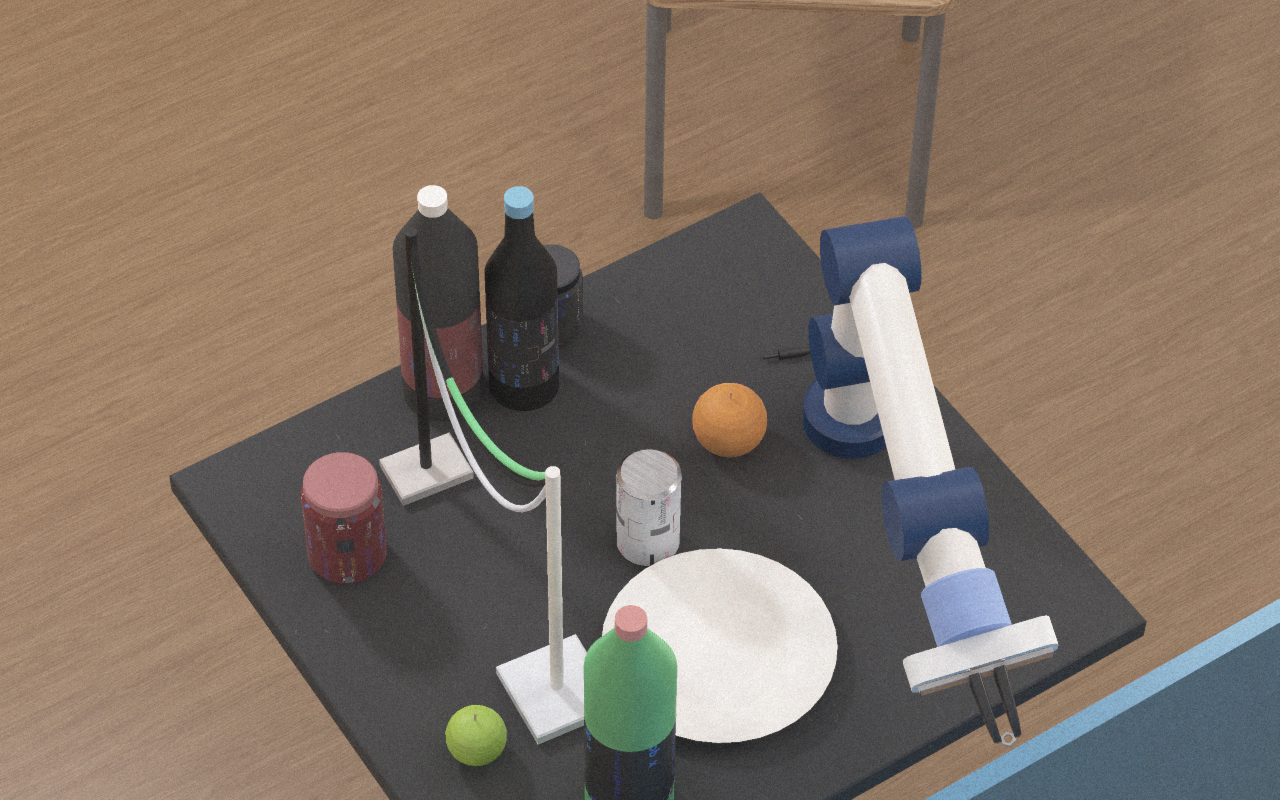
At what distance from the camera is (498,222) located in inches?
196.50

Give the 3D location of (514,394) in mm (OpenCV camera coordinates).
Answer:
(-135, -6, 3680)

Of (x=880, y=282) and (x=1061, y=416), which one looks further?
(x=1061, y=416)

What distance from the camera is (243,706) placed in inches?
175.48

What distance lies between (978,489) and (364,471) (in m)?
0.640

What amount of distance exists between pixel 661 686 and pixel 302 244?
190.9 centimetres

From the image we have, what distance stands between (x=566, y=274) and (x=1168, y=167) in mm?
1639

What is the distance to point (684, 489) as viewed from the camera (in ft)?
11.928

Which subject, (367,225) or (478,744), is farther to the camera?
(367,225)

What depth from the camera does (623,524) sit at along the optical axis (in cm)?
353.1

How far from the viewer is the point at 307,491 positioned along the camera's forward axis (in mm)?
3470

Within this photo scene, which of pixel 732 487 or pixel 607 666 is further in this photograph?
pixel 732 487

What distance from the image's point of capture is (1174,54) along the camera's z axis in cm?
521.8

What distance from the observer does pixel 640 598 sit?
3529 millimetres

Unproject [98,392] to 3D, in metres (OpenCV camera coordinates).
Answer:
(-0.756, -0.010, 4.785)

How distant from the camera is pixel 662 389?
3.721 m

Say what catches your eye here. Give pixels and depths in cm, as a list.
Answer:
- jar (343, 518): 346.9 cm
- plug (790, 353): 374.2 cm

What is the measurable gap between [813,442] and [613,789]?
1.767 feet
